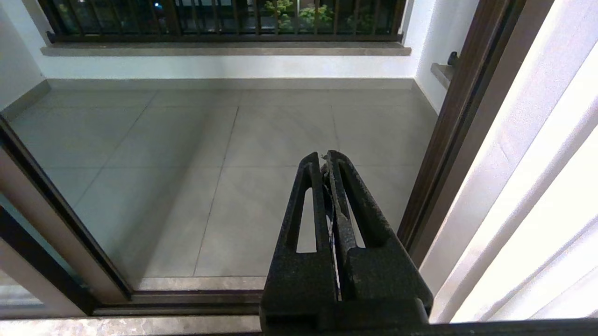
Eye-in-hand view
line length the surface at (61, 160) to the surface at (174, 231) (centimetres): 79.1
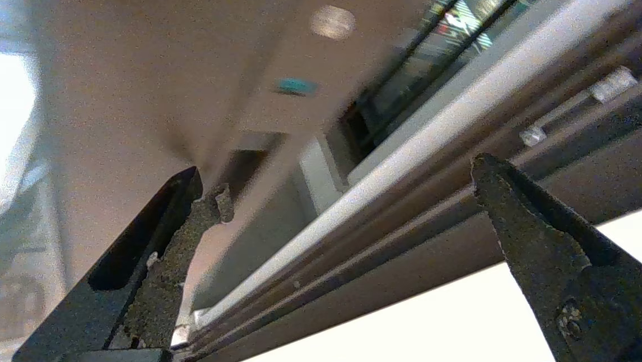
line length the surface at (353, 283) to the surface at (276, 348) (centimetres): 23.5
